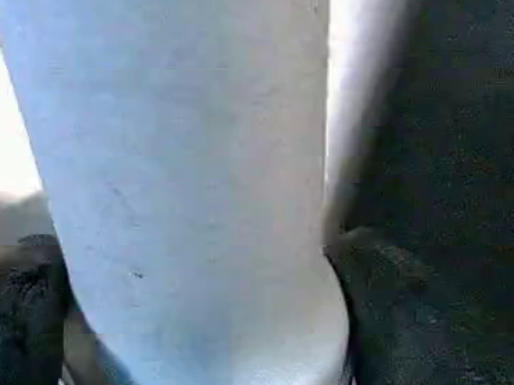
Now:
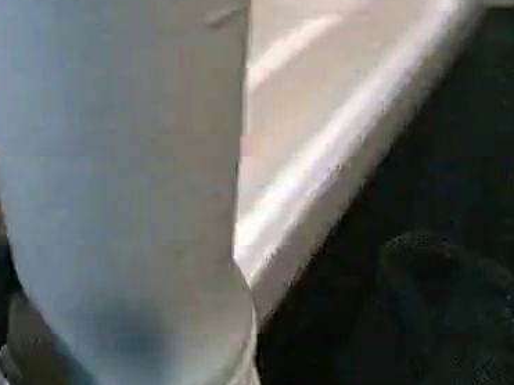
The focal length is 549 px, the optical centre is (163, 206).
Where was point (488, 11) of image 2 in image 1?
out of view
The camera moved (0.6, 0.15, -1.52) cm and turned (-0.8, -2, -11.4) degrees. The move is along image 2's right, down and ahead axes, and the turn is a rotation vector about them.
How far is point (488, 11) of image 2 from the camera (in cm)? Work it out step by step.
In image 1: out of view, so can't triangulate
Estimated depth ≈ 45.9 cm
